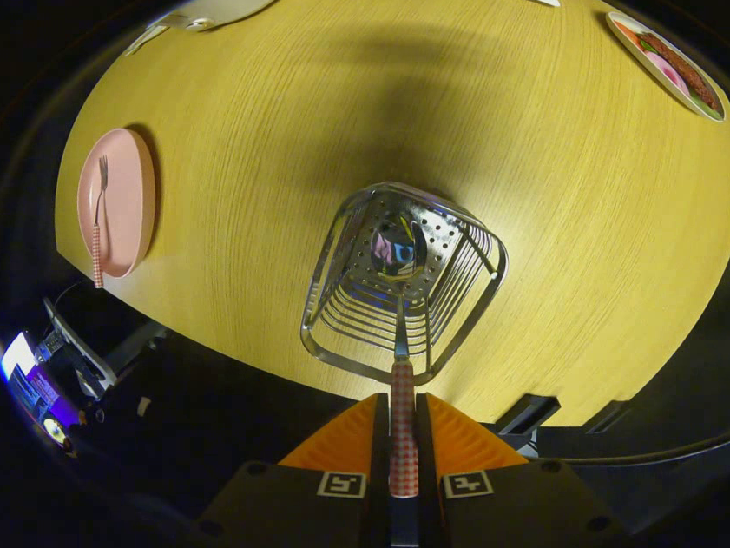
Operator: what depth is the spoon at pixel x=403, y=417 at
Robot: roughly 114mm
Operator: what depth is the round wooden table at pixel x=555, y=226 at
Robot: roughly 177mm
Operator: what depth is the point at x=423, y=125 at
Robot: roughly 172mm
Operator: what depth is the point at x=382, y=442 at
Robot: roughly 91mm
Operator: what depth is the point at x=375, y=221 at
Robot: roughly 199mm
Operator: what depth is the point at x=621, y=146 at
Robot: roughly 130mm
